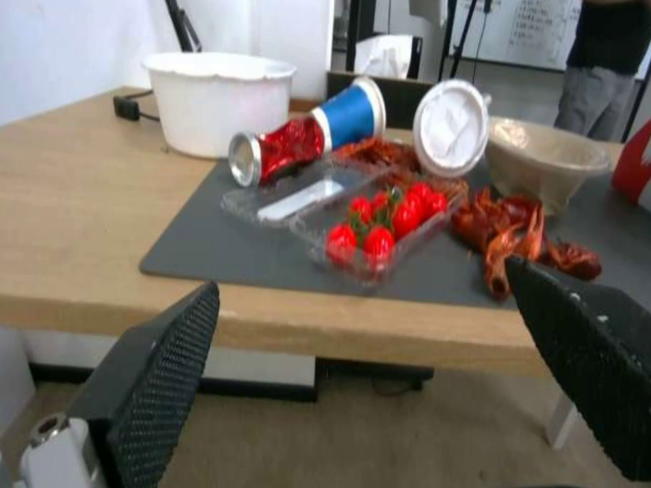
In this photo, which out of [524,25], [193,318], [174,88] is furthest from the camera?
[524,25]

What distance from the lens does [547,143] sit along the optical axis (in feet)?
1.59

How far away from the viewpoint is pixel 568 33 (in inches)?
91.42

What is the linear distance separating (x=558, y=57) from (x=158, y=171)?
282.9 cm

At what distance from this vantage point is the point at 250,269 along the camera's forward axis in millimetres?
283

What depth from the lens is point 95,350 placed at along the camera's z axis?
1065 millimetres

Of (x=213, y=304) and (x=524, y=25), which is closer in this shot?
(x=213, y=304)

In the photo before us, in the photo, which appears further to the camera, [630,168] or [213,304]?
[630,168]

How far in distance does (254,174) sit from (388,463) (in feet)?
2.78

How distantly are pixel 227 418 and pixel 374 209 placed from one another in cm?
90.2

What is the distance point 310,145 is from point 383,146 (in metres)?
0.10

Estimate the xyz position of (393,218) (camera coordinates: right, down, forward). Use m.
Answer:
(0.065, -0.018, 0.325)

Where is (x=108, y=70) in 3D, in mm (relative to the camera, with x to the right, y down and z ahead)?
(-492, -297, 793)

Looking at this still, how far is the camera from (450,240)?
0.35m

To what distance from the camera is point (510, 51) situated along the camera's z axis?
7.778ft

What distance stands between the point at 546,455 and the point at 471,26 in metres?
2.08

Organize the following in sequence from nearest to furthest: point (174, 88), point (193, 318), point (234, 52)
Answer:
point (193, 318) → point (174, 88) → point (234, 52)

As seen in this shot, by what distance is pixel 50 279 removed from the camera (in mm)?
251

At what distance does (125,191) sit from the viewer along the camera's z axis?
0.38 m

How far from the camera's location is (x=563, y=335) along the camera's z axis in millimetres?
87

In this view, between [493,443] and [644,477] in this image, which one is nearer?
[644,477]

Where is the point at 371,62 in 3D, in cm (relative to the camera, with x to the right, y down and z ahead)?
(9.8, -28.4, 72.4)

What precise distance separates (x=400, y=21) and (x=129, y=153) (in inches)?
93.66
